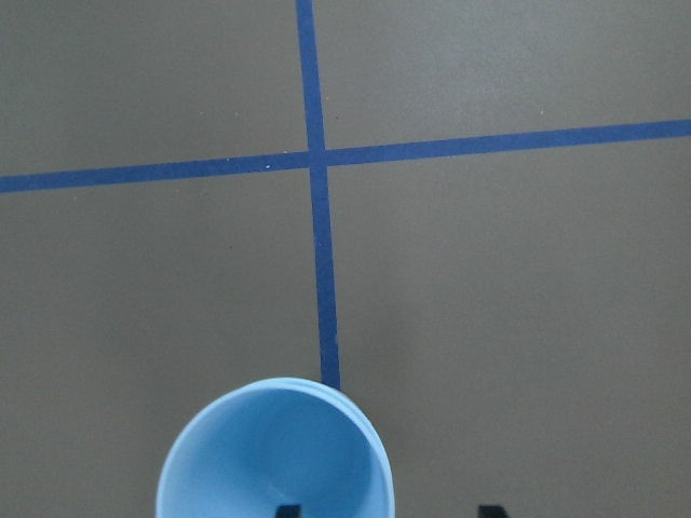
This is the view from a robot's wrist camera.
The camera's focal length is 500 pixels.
(1) Say the depth of the spot at (28, 298). Give it in cm. Roughly is fine.
Solution: 28
(2) Is the spot at (108, 169) less than 20cm away from where the picture was taken? Reply YES or NO.
Solution: NO
(3) How far back from the lens is the cups at pixel (271, 459)? Give it in cm. Roughly is fine.
Solution: 26
